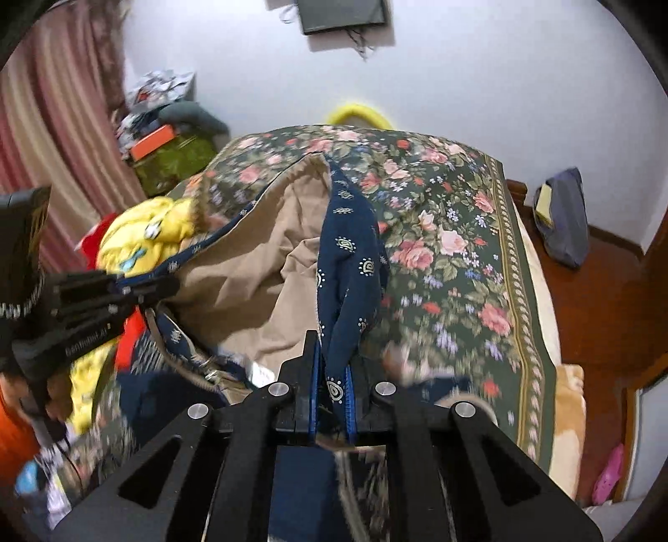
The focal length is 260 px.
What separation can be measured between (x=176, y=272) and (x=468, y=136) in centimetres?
134.1

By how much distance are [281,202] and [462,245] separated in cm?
33.2

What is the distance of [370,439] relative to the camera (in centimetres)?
6.6

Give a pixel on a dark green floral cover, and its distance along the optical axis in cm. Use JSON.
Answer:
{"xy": [442, 233], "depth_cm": 40.8}

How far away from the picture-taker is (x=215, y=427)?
0.06 meters

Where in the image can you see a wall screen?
[342, 16]

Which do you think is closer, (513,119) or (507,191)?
(507,191)

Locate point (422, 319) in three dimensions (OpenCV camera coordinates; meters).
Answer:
(0.109, 0.049, 0.275)

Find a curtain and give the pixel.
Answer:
(54,124)

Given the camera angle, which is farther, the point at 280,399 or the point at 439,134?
the point at 439,134

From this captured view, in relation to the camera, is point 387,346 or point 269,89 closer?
point 387,346

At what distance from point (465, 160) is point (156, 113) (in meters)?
1.62

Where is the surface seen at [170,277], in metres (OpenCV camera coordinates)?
(-0.126, 0.002, 0.182)

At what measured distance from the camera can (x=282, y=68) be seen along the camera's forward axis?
3.382ft

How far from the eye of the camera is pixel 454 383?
20.9 cm

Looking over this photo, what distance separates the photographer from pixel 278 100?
1200 mm

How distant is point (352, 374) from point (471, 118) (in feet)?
4.37

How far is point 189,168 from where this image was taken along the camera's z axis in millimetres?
1381

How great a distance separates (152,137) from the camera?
1064mm

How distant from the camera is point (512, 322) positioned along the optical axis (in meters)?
0.27
